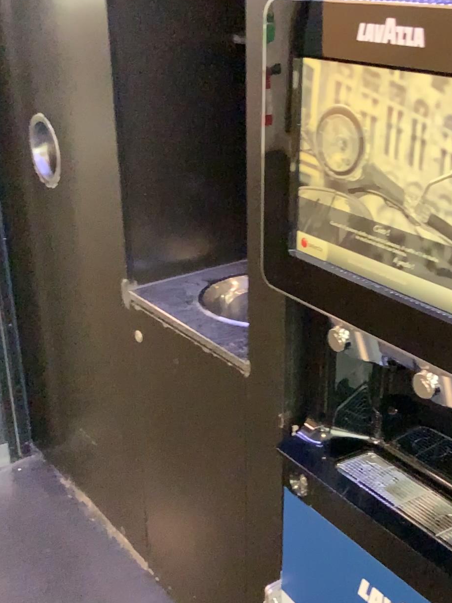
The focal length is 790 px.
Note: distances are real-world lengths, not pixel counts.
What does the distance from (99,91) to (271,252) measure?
2.34 feet

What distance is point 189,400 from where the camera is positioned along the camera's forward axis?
179 cm

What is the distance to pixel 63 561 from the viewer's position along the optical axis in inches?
88.5

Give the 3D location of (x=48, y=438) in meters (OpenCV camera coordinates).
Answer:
(-0.60, 0.46, 2.70)

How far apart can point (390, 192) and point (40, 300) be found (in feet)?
5.34

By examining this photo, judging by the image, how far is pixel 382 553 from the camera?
1249 millimetres

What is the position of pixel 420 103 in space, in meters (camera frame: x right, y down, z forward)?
(0.23, -0.24, 0.94)

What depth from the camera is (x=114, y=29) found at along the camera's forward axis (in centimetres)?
171

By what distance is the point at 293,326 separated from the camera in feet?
4.80

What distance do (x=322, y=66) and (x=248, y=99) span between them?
1.19ft

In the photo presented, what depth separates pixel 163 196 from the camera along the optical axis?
1.88 m

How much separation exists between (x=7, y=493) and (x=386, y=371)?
5.72 feet

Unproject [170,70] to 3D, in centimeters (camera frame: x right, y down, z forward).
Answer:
(-12, -52, 179)

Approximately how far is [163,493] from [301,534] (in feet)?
2.07

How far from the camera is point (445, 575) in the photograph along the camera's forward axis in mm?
1104

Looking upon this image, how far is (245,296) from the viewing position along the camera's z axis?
1.63 m

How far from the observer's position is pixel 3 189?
242cm
